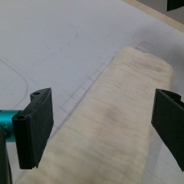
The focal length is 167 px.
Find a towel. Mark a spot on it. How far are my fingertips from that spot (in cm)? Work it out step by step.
Where the fingertips would meet: at (100, 103), depth ≈ 11.4 cm
Towel: at (108, 126), depth ≈ 16.2 cm
Ahead = object depth - fingertip depth = 16.2 - 11.4 = 4.8 cm
Right of the fingertips ≈ 1.2 cm
Down from the fingertips ≈ 2.6 cm
Straight-line distance = sqrt(ahead^2 + right^2 + down^2) = sqrt(4.8^2 + 1.2^2 + 2.6^2) = 5.6 cm
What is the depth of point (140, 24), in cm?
34.1
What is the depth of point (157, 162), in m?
0.17
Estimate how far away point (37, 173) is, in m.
0.13
